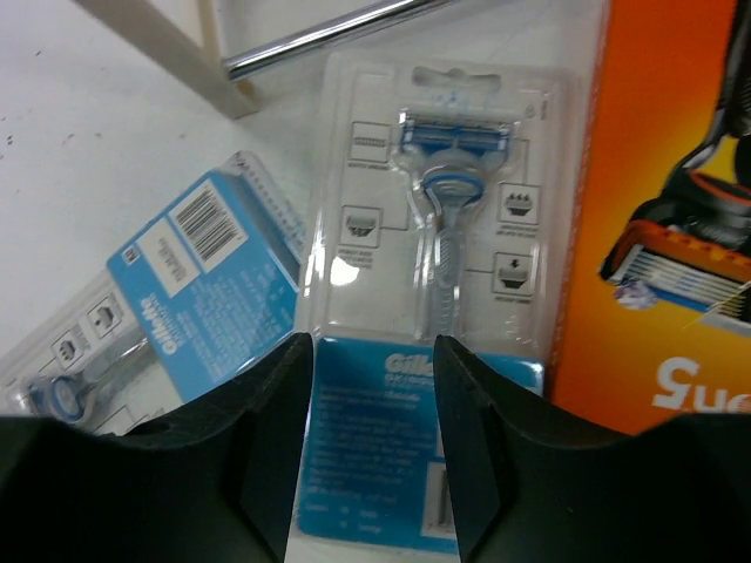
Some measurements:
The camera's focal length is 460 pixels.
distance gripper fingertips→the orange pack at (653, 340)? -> 9.6 cm.
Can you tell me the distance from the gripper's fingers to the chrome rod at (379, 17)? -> 12.9 cm.
